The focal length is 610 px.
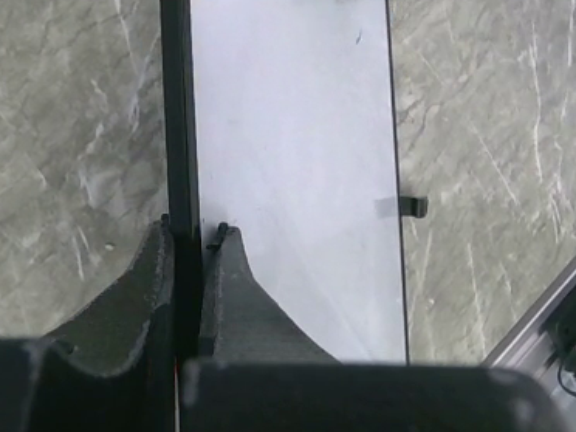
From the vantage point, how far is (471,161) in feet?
1.562

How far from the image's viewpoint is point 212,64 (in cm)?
14.6

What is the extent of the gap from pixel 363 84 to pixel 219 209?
0.181m

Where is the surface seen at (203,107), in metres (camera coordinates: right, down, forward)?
(-0.020, -0.025, 0.140)

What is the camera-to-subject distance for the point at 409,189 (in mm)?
446

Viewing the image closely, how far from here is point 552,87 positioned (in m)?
0.518

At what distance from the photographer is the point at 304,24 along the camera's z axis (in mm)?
219

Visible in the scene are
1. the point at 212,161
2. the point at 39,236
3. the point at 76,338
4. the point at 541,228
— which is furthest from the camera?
the point at 541,228

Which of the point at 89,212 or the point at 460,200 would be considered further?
the point at 460,200

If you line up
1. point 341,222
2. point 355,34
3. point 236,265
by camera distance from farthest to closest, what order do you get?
point 355,34, point 341,222, point 236,265

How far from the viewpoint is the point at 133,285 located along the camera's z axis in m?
0.100

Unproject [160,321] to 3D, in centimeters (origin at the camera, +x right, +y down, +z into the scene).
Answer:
(-1.9, 1.5, 8.8)

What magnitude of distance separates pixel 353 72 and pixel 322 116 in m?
0.063

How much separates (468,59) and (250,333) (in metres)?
0.431

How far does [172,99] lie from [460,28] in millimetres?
382

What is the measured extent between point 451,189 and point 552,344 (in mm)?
175

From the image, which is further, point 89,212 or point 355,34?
point 89,212

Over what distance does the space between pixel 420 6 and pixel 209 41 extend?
0.336 m

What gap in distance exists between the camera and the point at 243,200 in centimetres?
16.1

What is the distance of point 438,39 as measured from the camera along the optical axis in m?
0.451

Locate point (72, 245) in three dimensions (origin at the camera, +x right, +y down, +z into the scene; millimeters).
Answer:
(-119, 16, 326)

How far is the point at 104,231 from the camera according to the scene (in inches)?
13.17
